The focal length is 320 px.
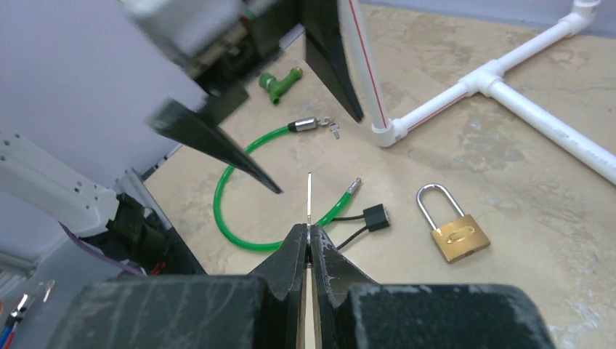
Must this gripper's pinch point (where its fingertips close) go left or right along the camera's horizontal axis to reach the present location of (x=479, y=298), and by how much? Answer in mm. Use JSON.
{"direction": "right", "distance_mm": 19}

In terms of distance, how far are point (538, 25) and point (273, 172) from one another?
54.9 cm

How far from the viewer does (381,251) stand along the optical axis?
1.447 feet

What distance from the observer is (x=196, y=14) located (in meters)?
0.13

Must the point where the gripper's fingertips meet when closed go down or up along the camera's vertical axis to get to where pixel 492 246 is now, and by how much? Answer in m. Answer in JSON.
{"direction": "down", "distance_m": 0.059}

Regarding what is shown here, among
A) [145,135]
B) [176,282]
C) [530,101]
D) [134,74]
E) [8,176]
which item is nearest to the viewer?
[176,282]

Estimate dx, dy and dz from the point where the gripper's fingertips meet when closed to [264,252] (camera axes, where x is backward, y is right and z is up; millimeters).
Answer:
(-361, -78, -93)

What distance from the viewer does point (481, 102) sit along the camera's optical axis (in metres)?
0.52

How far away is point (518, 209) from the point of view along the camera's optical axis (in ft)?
1.33

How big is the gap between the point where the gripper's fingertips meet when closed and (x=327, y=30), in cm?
14.5

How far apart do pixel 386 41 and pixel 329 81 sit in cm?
50.9

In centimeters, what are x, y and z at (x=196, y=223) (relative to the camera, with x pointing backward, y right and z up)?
(-60.0, -22.4, -8.5)

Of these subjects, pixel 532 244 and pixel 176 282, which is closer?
pixel 176 282

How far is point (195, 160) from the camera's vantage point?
70.8 cm

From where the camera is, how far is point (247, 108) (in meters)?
0.74

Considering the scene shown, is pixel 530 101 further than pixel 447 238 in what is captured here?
Yes

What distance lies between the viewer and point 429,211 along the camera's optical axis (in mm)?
447

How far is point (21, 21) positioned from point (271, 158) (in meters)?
0.49

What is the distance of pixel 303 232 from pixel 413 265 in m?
0.33

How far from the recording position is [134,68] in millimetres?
684

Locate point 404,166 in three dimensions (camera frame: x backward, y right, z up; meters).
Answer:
(-0.503, 0.145, 0.020)

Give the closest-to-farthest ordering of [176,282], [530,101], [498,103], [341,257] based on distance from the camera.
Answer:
[176,282], [341,257], [530,101], [498,103]

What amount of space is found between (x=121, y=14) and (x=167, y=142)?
295mm

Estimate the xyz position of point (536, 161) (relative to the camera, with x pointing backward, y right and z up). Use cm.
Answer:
(-43.1, 30.7, 2.5)

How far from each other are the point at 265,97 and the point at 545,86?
54.1 centimetres

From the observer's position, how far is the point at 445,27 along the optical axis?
0.65 meters
